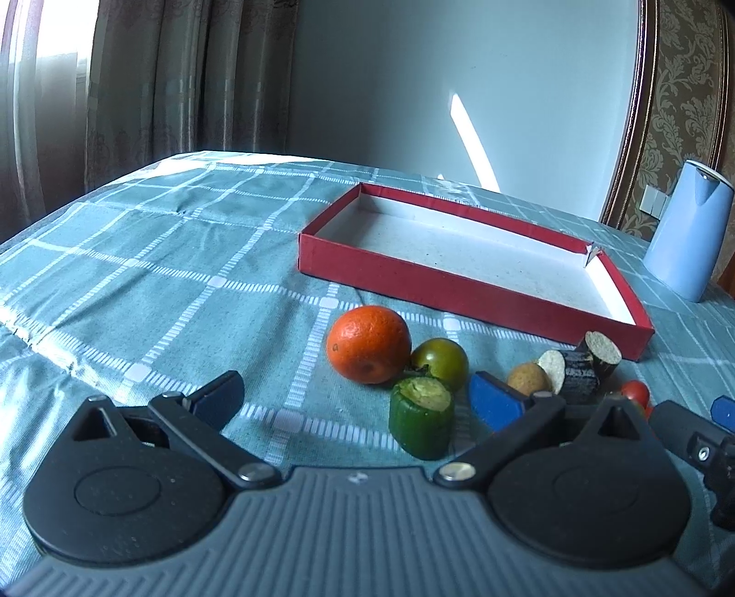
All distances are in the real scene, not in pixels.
Any idea how far pixel x=333, y=259 is from pixel x=212, y=110?
0.900 m
From the camera, how far is pixel x=212, y=110?
0.861 m
Is pixel x=346, y=82 nearer to the camera than pixel x=79, y=431, or the other way round?
pixel x=79, y=431
Who is nearer to the camera, pixel x=333, y=259 or pixel x=250, y=369?
pixel x=250, y=369
Is pixel x=402, y=383 less than 0.37 m out from the lens? (Y/N)
Y
Distance of pixel x=618, y=407 from the lens?
0.075 m
